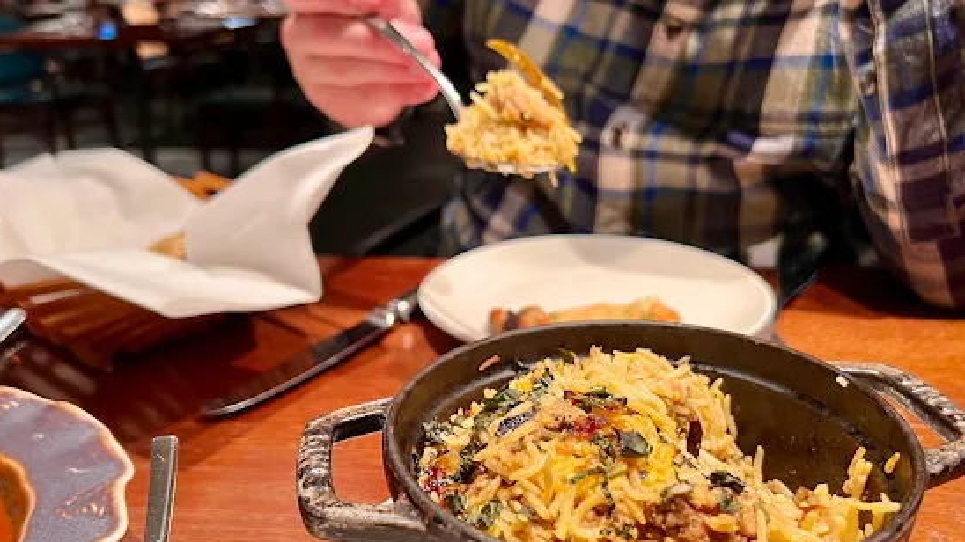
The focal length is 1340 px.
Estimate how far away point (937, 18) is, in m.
0.621
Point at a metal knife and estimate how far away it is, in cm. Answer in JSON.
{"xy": [316, 358], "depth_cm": 62.2}
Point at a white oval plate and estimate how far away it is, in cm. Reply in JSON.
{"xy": [596, 280], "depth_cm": 70.7}
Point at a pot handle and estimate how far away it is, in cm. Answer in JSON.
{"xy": [935, 416], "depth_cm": 43.0}
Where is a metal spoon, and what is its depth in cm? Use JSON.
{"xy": [449, 95], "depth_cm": 68.7}
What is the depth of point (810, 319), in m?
0.676
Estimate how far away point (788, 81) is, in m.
0.718
